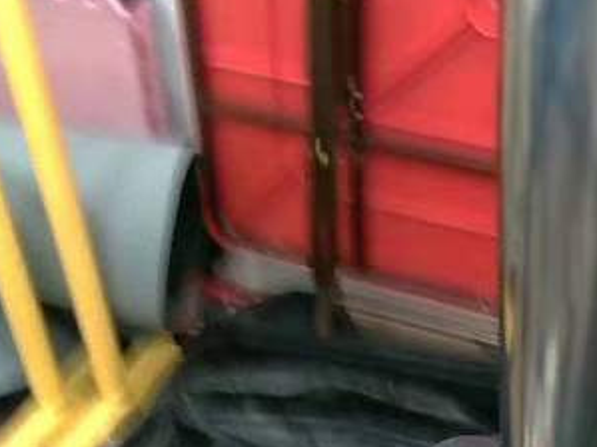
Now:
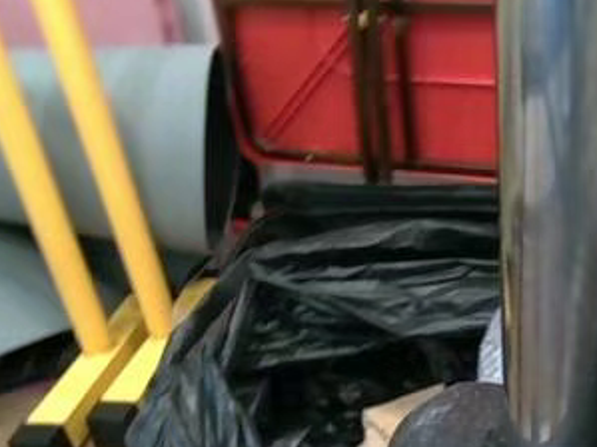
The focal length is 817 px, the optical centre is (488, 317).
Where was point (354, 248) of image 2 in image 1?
[274, 396]
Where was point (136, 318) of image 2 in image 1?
[90, 384]
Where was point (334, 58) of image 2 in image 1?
[299, 173]
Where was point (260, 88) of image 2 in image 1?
[230, 185]
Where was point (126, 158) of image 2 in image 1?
[95, 251]
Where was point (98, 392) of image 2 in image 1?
out of view
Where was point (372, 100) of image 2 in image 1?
[325, 223]
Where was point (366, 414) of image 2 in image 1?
out of view
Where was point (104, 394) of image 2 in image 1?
out of view
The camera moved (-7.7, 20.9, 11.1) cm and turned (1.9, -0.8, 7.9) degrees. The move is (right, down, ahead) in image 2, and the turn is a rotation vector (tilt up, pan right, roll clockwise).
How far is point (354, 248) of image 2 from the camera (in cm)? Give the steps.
Match in image 1: (274, 396)
Lens distortion: small
With the camera's turn undone = (274, 396) rotated by (-1.9, 0.8, -7.9) degrees = (300, 451)
Shift in y = 451 - 248 = 203 px
Pixels from centre = 451 - 317 = 134 px
Depth = (focal length × move down - pixels from centre × move ahead) / shift = (817 × 20.9 - 134 × 11.1) / 203 = (17075.3 - 1487.4) / 203 = 15587.9 / 203 = 76.8 cm
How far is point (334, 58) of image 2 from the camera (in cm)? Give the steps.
Match in image 1: (299, 173)
Lens distortion: small
With the camera's turn undone = (299, 173) rotated by (-1.9, 0.8, -7.9) degrees = (296, 227)
Shift in y = 227 - 58 = 169 px
Pixels from centre = 227 - 317 = -90 px
Depth = (focal length × move down - pixels from centre × move ahead) / shift = (817 × 20.9 - (-90) × 11.1) / 169 = (17075.3 - (-999)) / 169 = 18074.3 / 169 = 106.9 cm
